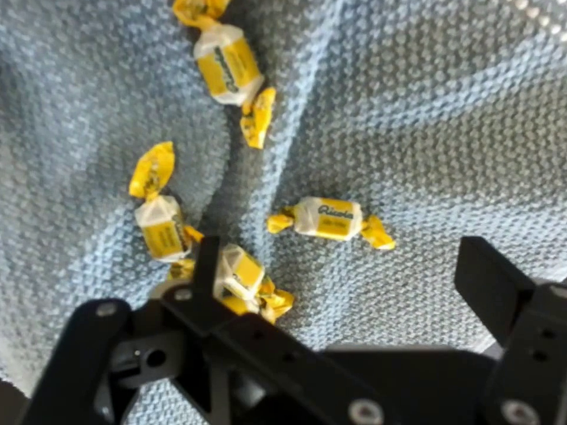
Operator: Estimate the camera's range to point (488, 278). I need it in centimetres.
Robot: Approximately 14.2 centimetres.
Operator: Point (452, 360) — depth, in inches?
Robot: 3.7 inches or so.
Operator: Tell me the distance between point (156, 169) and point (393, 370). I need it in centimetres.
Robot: roughly 10.1 centimetres
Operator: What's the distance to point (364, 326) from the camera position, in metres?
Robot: I'd estimate 0.215 metres.
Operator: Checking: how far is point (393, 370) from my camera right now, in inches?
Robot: About 3.6 inches.
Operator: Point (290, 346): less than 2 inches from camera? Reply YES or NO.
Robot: NO
